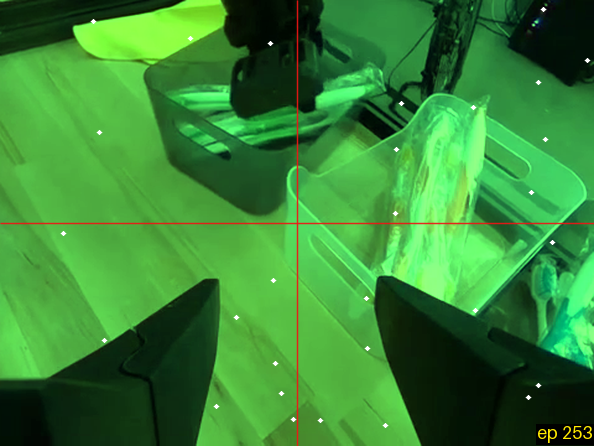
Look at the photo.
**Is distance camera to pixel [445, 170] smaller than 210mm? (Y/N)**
N.

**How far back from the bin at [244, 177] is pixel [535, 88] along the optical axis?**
1815mm.

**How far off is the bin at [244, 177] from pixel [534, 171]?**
224mm.

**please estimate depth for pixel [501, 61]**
2249mm.

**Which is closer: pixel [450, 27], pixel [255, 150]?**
Pixel [255, 150].

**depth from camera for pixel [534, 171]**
323mm.

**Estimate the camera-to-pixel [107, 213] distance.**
314mm.

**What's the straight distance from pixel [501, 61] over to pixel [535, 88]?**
252mm.

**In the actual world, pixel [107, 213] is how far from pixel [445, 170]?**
266mm.

